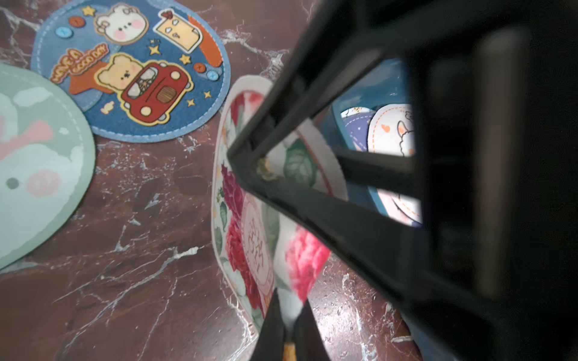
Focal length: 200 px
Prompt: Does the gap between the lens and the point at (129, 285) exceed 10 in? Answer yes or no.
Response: No

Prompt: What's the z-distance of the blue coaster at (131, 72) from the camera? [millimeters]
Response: Around 216 mm

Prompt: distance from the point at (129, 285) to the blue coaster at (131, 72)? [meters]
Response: Around 0.199 m

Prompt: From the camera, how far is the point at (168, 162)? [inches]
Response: Around 8.1 in

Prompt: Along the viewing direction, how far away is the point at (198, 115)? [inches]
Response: Around 8.9 in

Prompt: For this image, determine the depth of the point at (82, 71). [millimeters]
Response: Around 202 mm

